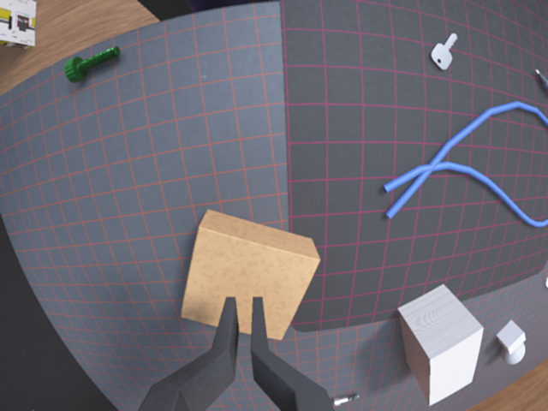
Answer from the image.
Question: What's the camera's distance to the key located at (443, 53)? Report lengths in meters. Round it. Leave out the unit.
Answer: 0.16

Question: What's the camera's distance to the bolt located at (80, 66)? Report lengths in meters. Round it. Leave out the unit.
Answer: 0.14

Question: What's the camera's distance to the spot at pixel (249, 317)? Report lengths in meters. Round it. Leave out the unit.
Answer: 0.18

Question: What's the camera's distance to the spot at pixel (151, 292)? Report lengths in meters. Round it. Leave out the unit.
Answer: 0.21

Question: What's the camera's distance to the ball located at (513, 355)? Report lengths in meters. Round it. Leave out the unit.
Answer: 0.26

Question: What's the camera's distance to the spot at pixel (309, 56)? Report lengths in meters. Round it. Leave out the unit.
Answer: 0.16

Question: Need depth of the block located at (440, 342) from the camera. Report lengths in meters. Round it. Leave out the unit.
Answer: 0.18

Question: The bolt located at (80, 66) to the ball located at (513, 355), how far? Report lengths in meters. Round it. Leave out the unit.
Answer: 0.63

